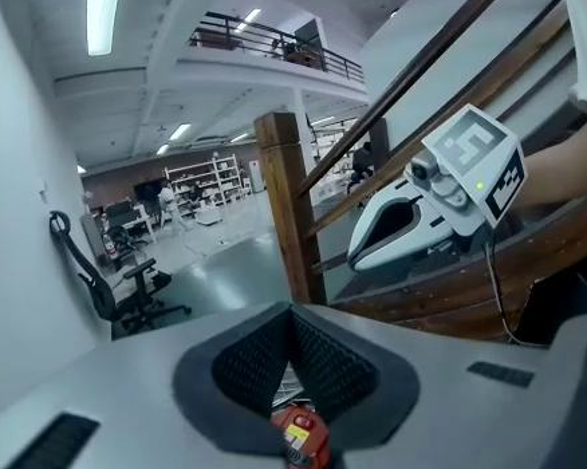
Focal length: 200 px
Depth to pixel (109, 244), please.
=> 1.34 meters
distance camera pixel (406, 316)
=> 0.91 meters
Give me the range from the camera to pixel (255, 36).
=> 2.64 meters
How do pixel (299, 44) and pixel (276, 55) compare, which is closer to the camera?
=> pixel (276, 55)
please estimate depth for pixel (172, 99)
=> 2.75 meters
How far away does pixel (274, 172) sit from the point where this was shot?
=> 0.90 meters
distance pixel (406, 316) and pixel (299, 44)
=> 5.31 meters
